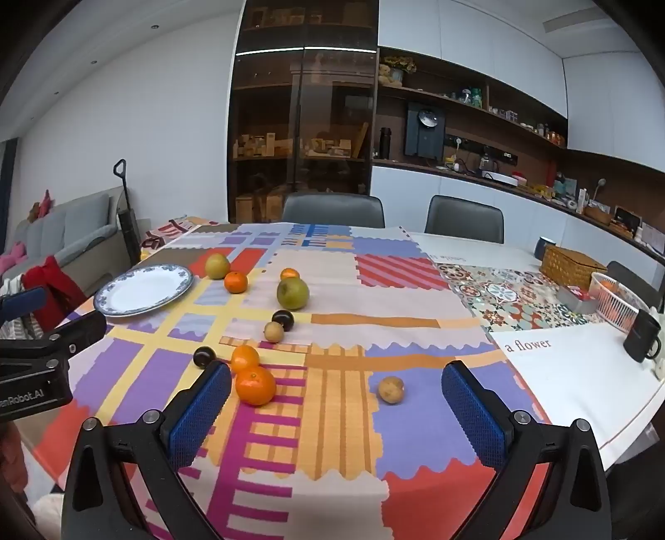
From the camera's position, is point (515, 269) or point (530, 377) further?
point (515, 269)

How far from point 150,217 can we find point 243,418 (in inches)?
86.86

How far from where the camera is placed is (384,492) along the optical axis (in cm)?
15.3

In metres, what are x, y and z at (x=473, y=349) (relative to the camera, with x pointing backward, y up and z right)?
(-0.316, -0.087, 0.191)

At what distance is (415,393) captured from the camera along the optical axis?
0.251m

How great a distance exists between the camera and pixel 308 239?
70.1 centimetres

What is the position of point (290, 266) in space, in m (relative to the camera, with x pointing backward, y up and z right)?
(-0.527, 0.041, -0.095)

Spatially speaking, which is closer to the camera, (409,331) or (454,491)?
(454,491)

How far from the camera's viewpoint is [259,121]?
128.7 cm

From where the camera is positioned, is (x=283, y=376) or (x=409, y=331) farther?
(x=409, y=331)

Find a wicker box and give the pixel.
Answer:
[572,262]

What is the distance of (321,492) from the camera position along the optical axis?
152mm

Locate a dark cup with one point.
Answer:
(542,246)

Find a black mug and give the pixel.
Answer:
[642,341]

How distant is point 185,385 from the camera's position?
9.12 inches

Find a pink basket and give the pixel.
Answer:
(615,305)

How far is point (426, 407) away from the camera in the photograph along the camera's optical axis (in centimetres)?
23.3

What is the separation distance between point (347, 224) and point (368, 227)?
0.077m

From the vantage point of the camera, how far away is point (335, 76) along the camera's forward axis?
112.2 centimetres

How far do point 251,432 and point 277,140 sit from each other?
1534 millimetres

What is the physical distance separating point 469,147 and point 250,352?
1919 mm
